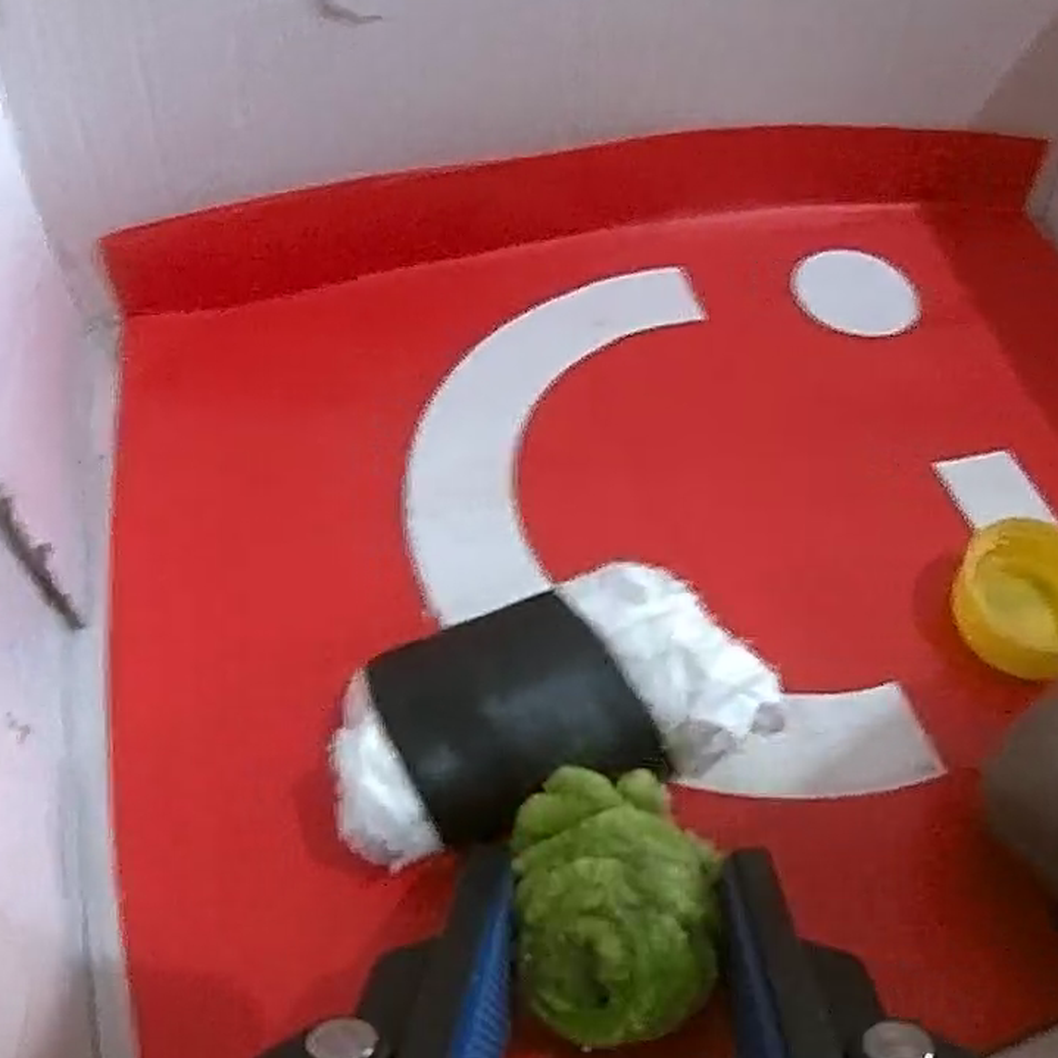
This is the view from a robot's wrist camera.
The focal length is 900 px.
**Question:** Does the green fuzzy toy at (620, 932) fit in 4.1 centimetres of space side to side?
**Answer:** Yes.

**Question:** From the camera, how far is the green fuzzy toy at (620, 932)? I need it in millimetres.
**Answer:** ~99 millimetres.

